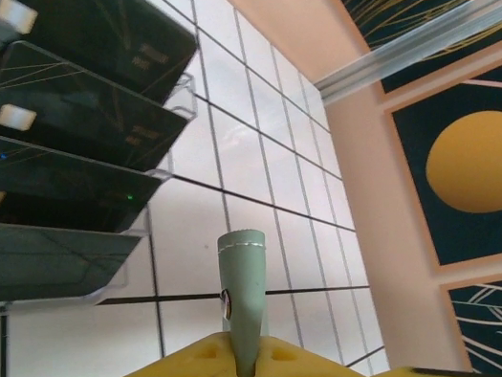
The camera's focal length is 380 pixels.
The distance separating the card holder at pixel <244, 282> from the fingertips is 2.1 cm.
